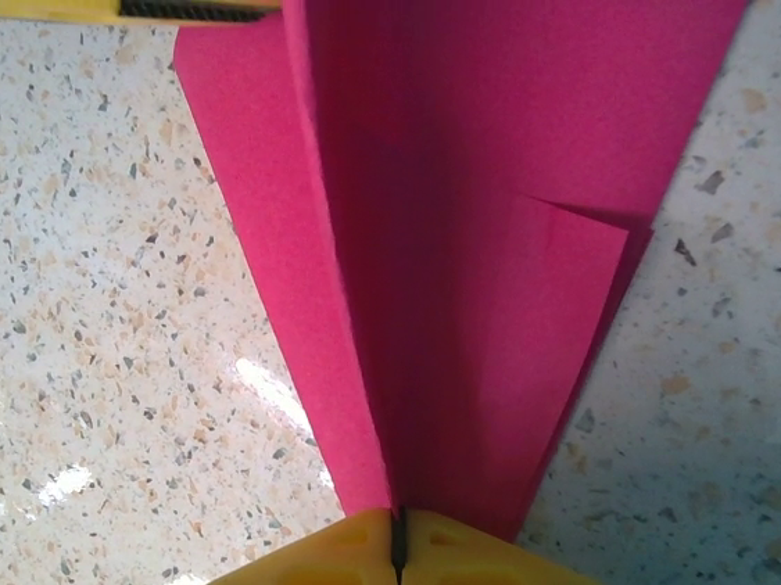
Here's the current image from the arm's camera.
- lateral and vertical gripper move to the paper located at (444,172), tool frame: right 0.3in; up 2.3in
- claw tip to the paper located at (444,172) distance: 2.4in
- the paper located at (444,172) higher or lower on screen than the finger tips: higher
